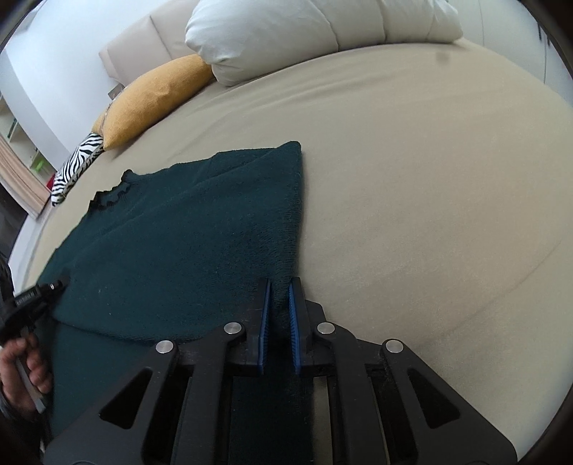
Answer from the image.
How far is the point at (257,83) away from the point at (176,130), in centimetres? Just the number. 15.6
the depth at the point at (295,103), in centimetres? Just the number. 22.8
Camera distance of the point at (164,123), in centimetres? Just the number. 38.1
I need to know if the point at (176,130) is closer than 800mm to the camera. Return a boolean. True
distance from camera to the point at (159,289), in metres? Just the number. 0.139
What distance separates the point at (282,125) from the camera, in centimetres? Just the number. 20.7
